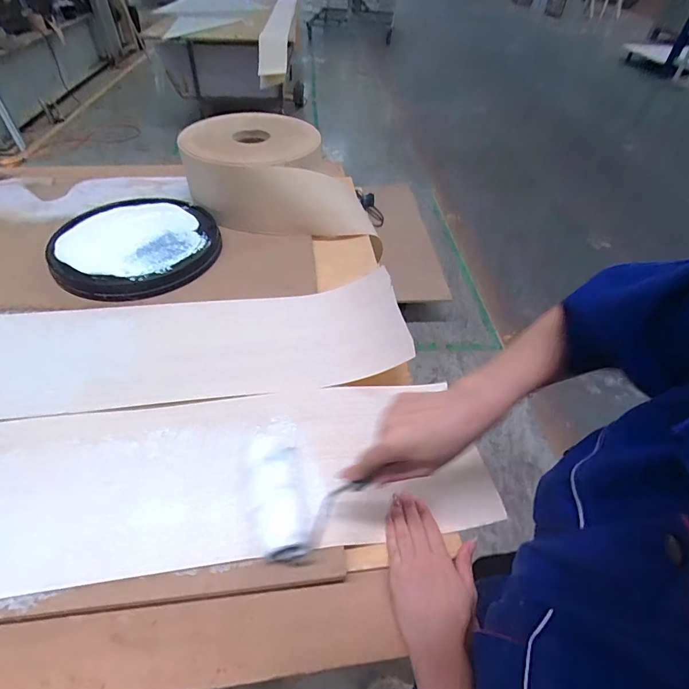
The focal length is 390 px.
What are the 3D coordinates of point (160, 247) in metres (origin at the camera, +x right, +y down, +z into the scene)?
(-0.368, -0.195, 0.785)

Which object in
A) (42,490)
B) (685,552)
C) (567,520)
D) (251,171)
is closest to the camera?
(685,552)

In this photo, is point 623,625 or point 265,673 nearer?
point 623,625

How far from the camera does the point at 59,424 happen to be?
1.750ft

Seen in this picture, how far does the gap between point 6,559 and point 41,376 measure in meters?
0.26

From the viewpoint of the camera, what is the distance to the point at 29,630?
0.40 meters

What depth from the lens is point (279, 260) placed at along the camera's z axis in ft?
2.65

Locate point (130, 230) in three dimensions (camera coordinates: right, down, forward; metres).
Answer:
(-0.445, -0.238, 0.814)

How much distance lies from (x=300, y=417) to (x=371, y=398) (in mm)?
111

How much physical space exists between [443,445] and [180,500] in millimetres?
328

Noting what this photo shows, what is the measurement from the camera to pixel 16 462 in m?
0.49

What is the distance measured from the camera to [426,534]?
0.46 m

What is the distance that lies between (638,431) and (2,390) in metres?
0.76

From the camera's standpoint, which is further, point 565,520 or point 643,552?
point 565,520

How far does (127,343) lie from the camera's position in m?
0.64

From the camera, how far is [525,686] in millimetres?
236

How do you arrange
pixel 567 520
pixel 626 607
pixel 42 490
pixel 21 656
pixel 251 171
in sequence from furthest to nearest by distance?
pixel 251 171 > pixel 42 490 > pixel 21 656 > pixel 567 520 > pixel 626 607

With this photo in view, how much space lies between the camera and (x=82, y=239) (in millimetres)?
772

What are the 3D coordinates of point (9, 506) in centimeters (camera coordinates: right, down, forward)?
(-39.3, 19.0, 45.9)

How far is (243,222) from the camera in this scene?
0.88 m

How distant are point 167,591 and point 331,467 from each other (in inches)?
8.72

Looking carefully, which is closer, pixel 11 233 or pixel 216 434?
pixel 216 434

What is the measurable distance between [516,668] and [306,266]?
698 mm
